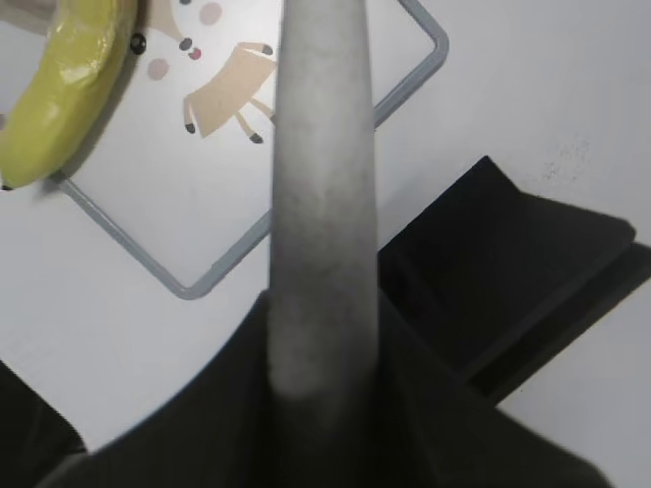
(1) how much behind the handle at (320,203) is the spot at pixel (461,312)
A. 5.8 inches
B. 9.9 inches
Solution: A. 5.8 inches
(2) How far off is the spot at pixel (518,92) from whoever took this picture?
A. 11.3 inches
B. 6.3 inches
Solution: A. 11.3 inches
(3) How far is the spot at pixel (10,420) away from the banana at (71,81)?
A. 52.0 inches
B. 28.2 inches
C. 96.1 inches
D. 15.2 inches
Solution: D. 15.2 inches
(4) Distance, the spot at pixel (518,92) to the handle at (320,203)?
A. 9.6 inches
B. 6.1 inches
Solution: A. 9.6 inches
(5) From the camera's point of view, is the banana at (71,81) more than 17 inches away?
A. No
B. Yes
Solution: A. No
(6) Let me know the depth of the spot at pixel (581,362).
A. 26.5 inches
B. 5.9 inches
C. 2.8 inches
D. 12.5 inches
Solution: D. 12.5 inches
